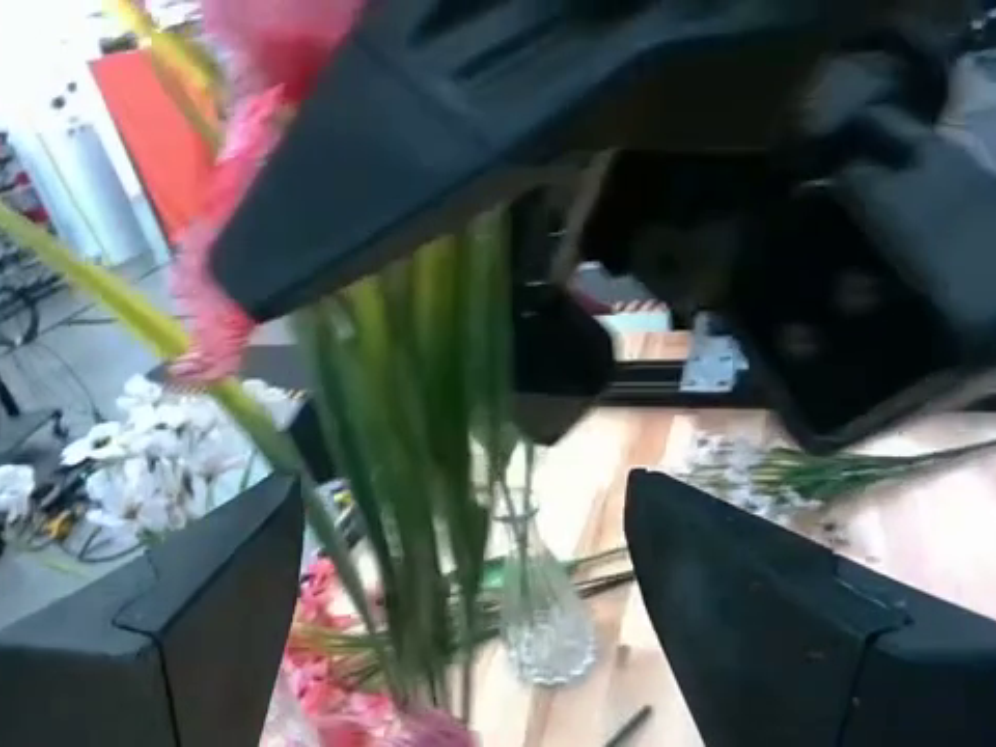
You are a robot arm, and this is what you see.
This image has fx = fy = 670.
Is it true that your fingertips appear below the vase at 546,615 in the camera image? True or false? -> false
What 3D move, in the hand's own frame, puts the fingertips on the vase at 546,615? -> 3.5 inches right / 10.4 inches down / 11.5 inches forward
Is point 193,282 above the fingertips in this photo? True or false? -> true
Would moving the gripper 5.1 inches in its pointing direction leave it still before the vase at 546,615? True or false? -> true
